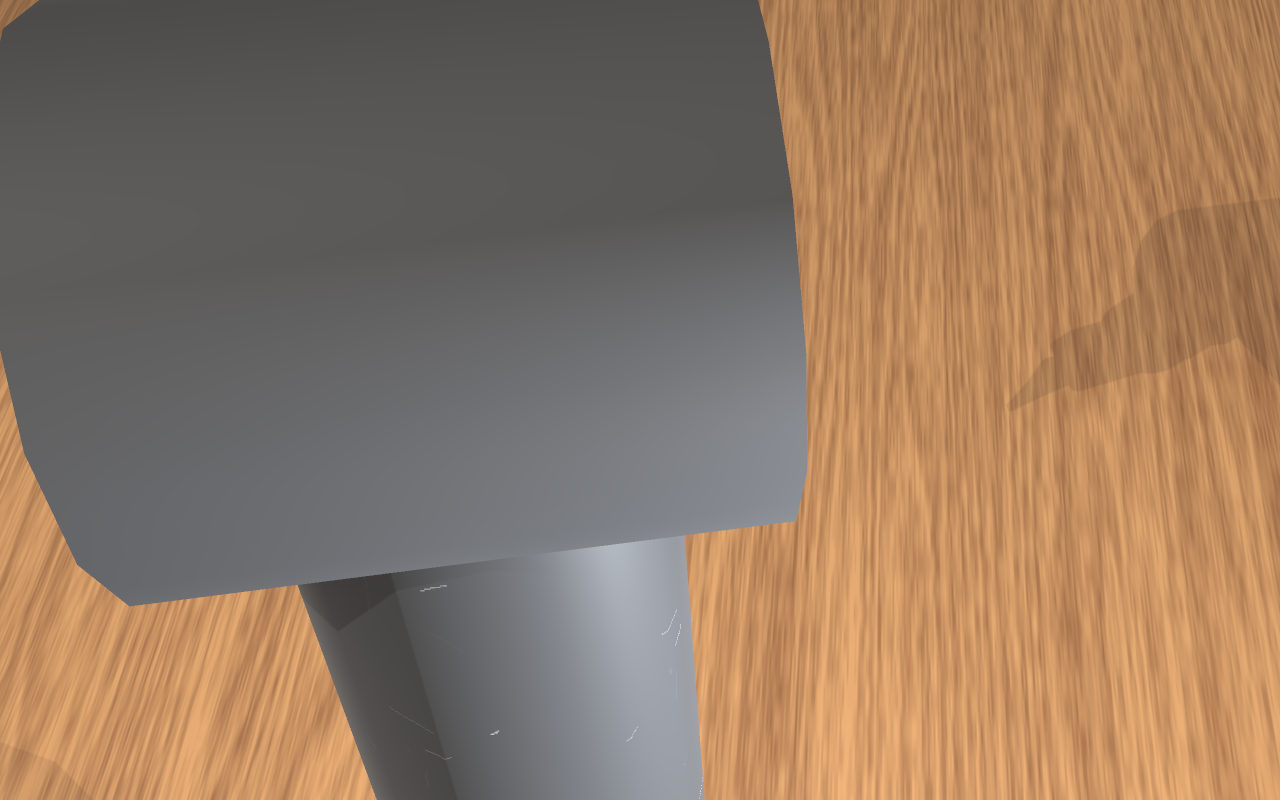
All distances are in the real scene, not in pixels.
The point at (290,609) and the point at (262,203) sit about 1.36 m from each other.
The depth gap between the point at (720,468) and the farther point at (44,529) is 1.36 m.
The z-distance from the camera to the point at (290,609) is 1.51 m.
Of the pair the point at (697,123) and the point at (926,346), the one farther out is the point at (926,346).
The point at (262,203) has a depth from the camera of 0.21 m.
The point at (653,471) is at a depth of 0.22 m.
